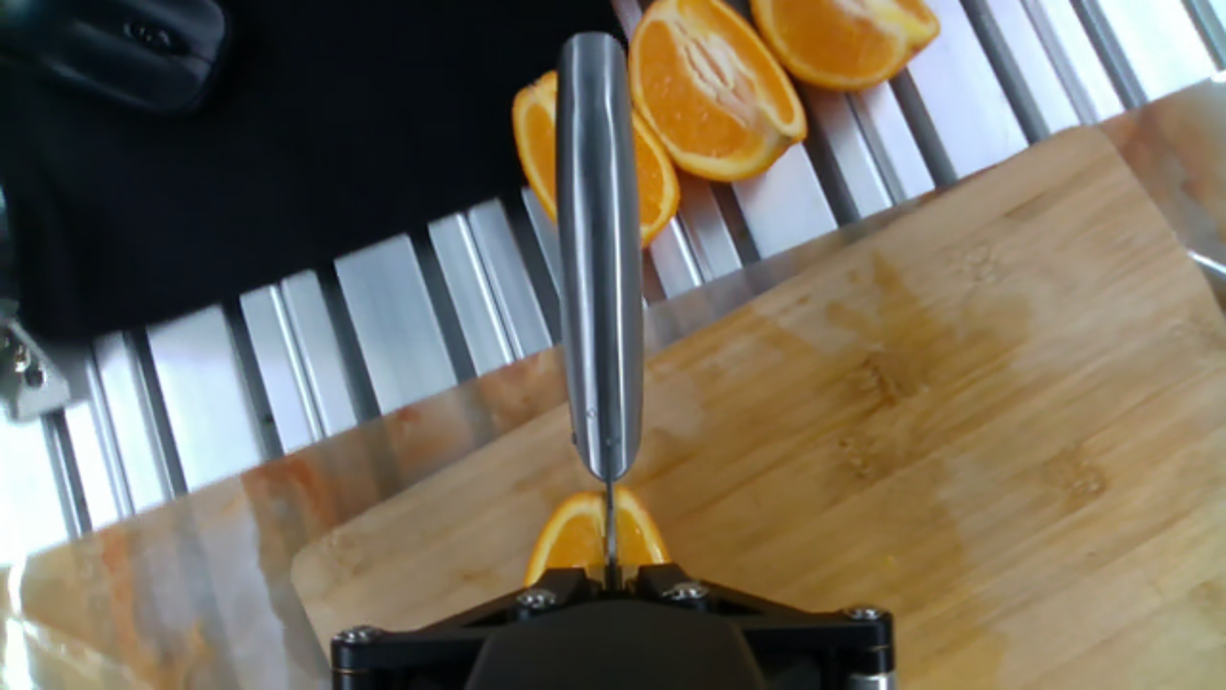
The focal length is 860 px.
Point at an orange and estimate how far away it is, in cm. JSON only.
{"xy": [713, 92], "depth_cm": 31.6}
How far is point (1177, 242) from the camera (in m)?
0.311
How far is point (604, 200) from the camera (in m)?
0.157
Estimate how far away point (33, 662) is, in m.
0.330
